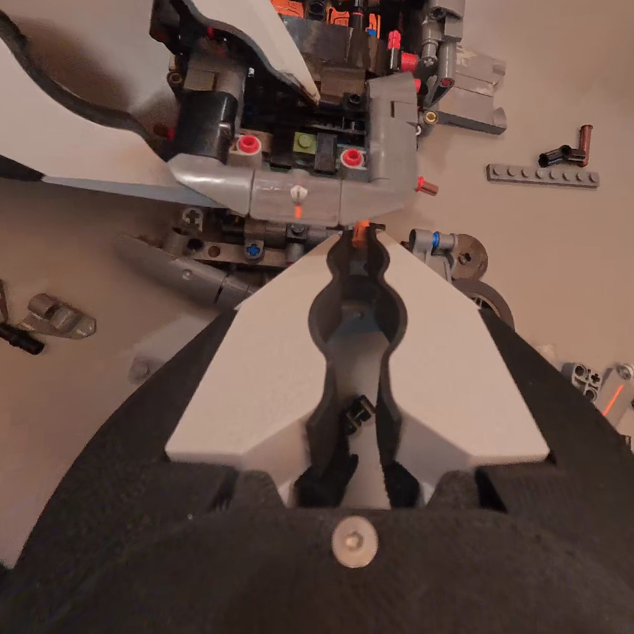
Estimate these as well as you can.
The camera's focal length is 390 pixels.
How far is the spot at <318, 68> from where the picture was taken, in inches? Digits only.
5.3
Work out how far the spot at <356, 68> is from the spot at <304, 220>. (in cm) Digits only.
7.5
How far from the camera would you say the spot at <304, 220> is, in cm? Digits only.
10.7
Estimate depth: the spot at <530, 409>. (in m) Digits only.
0.070
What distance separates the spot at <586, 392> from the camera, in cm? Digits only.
17.4
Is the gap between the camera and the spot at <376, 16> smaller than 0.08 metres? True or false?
false
